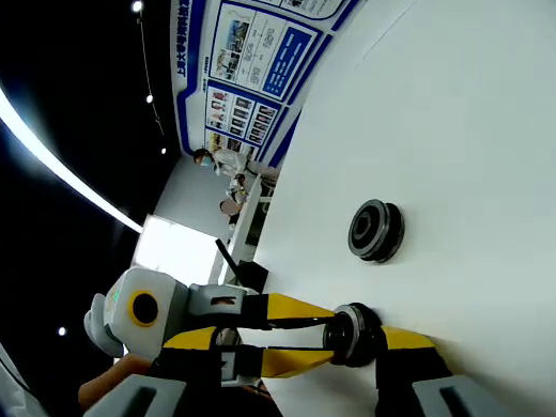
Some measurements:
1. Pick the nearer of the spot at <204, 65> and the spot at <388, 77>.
The spot at <388, 77>
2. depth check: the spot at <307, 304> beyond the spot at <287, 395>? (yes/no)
No
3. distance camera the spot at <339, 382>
Approx. 12.3 cm
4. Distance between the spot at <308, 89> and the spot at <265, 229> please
Approx. 229.2 cm
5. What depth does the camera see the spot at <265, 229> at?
Approx. 65.9 cm
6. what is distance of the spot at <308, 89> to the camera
Approx. 238.2 cm
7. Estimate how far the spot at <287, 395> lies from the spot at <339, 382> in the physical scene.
Approx. 9.8 cm
